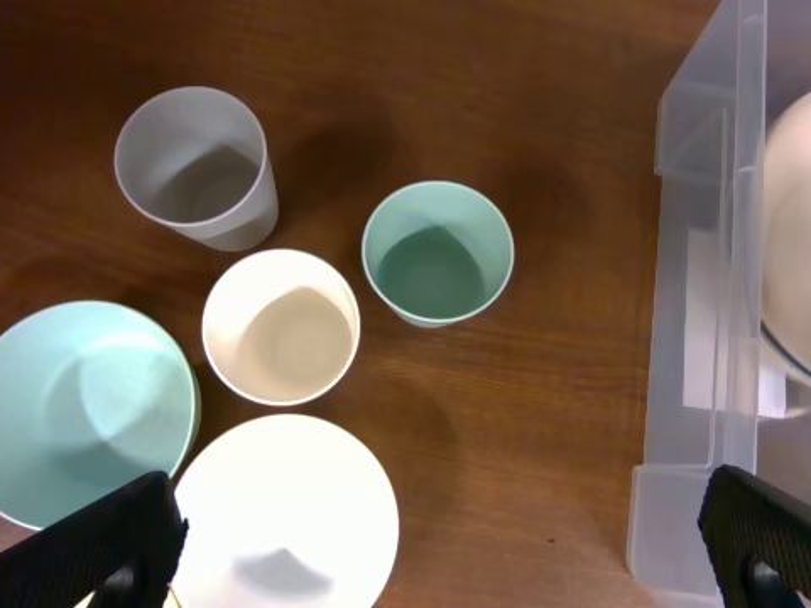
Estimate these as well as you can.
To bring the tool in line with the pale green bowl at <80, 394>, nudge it left.
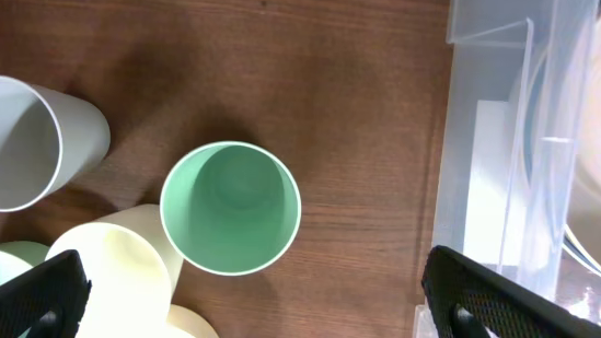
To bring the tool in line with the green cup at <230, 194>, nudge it left.
